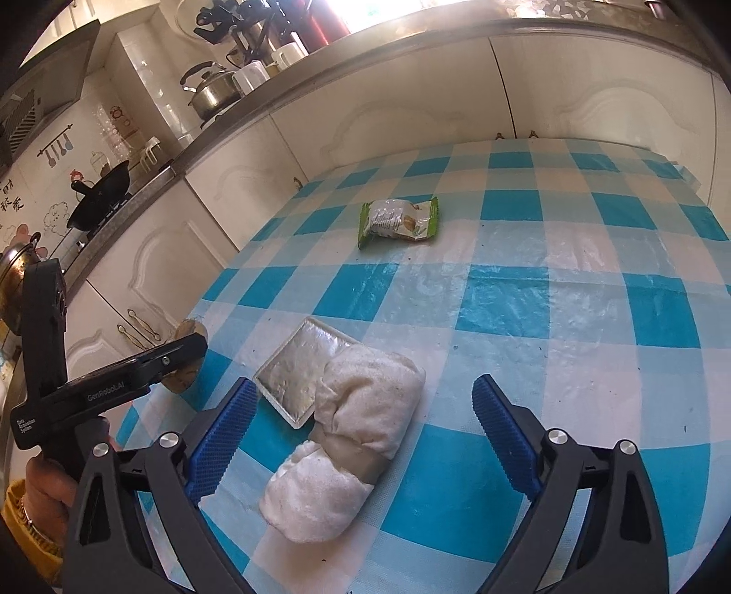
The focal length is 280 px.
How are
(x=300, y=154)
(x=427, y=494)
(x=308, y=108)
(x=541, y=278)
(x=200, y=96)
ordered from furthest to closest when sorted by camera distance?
(x=200, y=96) > (x=300, y=154) > (x=308, y=108) > (x=541, y=278) > (x=427, y=494)

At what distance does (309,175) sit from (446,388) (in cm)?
51.6

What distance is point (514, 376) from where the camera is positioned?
0.405ft

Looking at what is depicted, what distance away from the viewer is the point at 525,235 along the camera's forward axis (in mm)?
185

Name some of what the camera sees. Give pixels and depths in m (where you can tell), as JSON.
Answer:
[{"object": "silver foil tray", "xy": [297, 370], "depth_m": 0.167}, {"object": "green snack wrapper", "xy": [399, 222], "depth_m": 0.230}, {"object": "wok", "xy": [98, 196]}]

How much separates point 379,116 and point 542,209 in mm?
309

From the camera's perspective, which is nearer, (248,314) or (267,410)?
(267,410)

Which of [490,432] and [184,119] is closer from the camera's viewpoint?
[490,432]

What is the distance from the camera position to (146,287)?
0.60 m

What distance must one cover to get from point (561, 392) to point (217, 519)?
0.21 meters

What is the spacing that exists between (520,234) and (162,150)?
127.1 cm

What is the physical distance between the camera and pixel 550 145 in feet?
0.89

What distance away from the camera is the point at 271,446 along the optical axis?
5.78 inches

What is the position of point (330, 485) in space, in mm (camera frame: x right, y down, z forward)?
(-14, 70, 91)

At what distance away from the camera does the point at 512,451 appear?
0.233 ft

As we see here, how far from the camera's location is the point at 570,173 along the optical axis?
218 millimetres

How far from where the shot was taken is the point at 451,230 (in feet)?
0.73

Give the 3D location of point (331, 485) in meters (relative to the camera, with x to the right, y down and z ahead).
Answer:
(-0.014, 0.070, 0.091)
